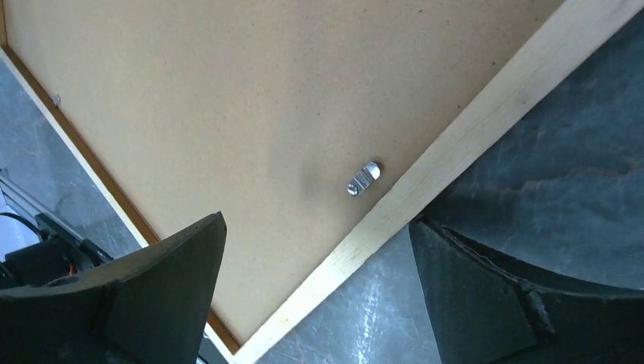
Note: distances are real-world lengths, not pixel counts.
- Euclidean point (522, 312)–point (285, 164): 0.139 m
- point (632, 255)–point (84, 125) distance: 0.400 m
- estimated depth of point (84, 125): 0.315 m
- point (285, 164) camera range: 0.186 m
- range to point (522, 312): 0.067 m
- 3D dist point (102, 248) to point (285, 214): 0.345 m
